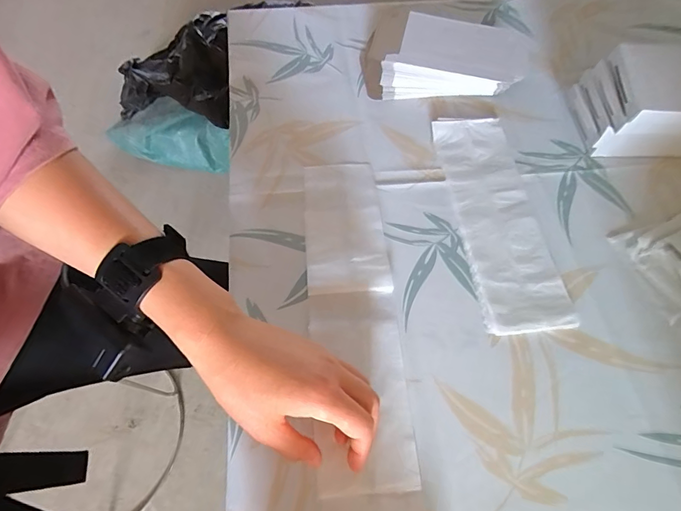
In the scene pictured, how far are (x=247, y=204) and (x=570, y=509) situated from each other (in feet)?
1.246

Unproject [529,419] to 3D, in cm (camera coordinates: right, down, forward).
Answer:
(15.5, 13.5, 32.4)

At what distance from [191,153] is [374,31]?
0.646 metres

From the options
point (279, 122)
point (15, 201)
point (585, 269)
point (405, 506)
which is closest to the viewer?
point (15, 201)

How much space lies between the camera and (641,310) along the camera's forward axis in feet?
1.218

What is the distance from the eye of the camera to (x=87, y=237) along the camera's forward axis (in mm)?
255

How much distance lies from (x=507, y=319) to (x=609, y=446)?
0.122 metres

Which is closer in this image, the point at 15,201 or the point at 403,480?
the point at 15,201

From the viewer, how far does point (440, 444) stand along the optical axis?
0.311 metres

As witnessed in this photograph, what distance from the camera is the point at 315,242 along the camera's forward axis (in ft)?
1.287

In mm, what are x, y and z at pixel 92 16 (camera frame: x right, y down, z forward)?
(-900, -868, 1436)

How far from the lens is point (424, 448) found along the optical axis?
0.309m

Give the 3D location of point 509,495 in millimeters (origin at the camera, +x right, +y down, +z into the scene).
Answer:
(128, 181, 299)

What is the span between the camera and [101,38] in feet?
4.620

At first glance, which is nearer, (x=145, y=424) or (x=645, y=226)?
(x=645, y=226)

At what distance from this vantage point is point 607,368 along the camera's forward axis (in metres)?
0.346

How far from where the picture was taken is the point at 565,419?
326 millimetres

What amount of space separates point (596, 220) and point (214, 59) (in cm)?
80.5

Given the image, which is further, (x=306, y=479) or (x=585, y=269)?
(x=585, y=269)

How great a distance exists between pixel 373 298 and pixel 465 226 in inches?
5.05

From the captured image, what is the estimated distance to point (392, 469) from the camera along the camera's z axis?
30.2cm

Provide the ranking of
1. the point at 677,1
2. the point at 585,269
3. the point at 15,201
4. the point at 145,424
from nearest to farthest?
1. the point at 15,201
2. the point at 585,269
3. the point at 677,1
4. the point at 145,424

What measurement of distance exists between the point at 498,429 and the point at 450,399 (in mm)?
43
